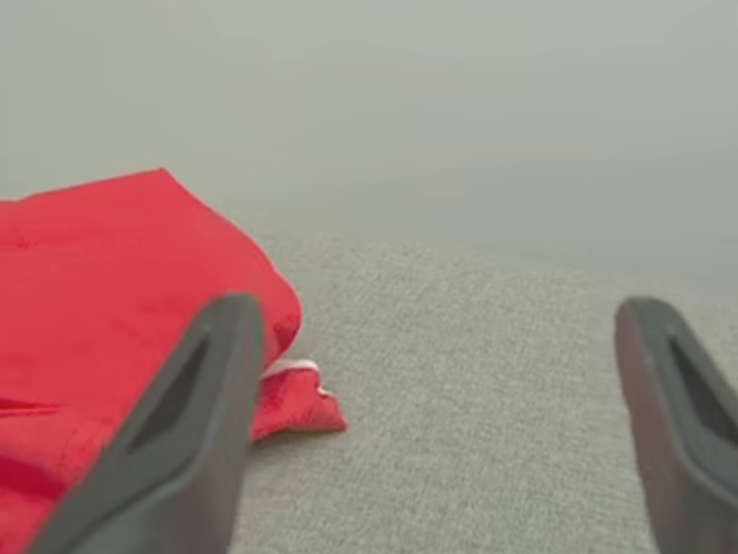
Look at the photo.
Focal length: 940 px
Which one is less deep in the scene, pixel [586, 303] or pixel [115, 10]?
Pixel [586, 303]
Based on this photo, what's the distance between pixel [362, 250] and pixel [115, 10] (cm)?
~46.9 cm
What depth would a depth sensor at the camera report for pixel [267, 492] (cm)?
~29.5 cm
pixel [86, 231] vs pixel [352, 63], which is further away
Pixel [352, 63]
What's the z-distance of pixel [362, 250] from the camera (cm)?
~45.4 cm
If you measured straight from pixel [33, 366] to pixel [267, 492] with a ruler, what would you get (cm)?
~7.9 cm
